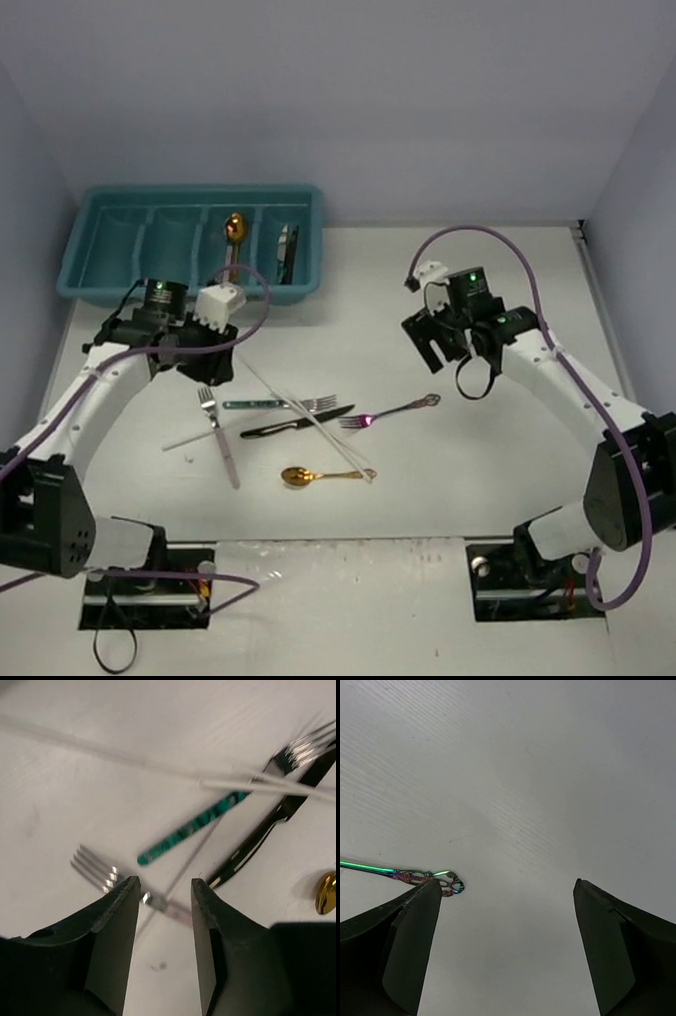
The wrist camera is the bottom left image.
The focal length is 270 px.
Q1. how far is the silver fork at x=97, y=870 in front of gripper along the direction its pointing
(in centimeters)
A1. 6.8

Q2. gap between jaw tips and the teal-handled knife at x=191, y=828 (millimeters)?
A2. 111

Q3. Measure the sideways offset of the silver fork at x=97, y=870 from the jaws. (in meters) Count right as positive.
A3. -0.068

